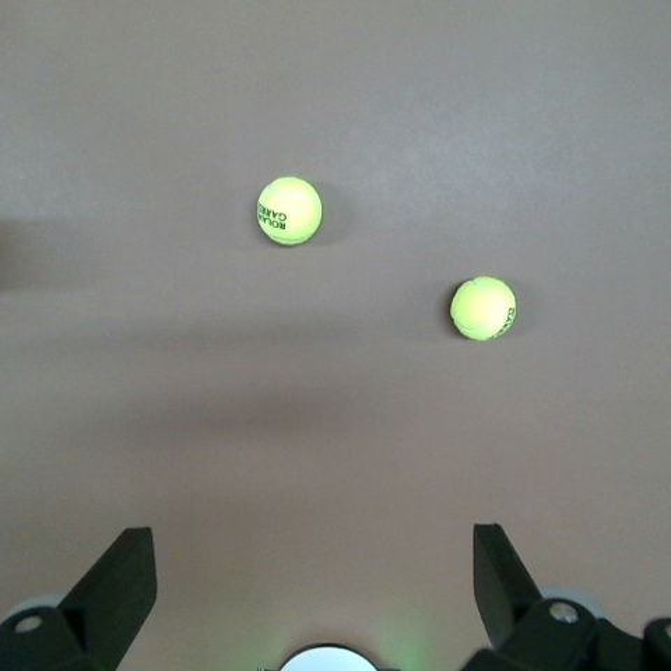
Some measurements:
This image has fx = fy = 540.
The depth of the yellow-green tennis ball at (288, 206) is 540 mm.
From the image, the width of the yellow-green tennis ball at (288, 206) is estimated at 64 mm.
